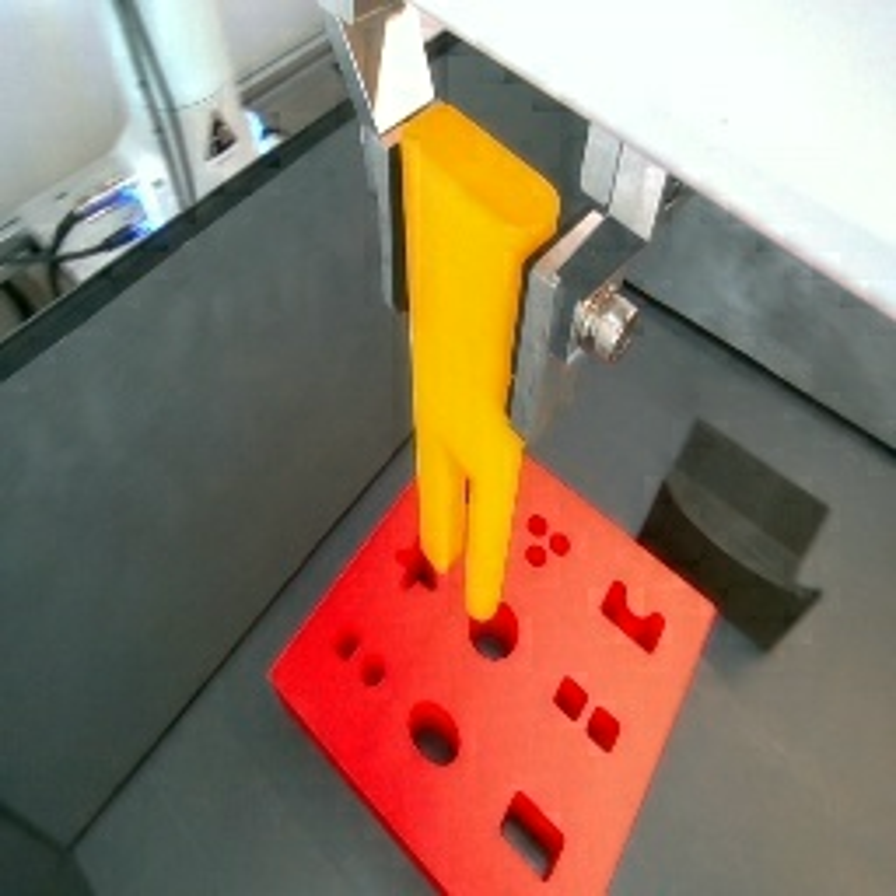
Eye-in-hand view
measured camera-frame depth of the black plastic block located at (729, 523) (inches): 18.9
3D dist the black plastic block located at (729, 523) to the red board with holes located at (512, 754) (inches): 10.5
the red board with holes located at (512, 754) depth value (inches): 13.8
